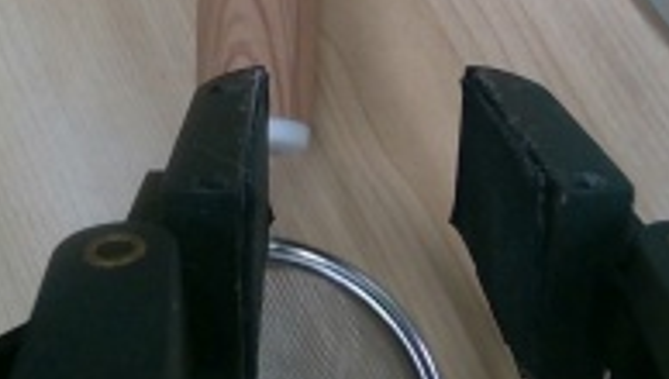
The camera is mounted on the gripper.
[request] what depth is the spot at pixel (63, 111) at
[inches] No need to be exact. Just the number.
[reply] 7
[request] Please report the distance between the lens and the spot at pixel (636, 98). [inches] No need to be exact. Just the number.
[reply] 6
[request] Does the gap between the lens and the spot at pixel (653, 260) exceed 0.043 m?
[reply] Yes.
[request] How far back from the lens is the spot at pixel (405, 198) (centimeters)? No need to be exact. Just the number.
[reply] 15
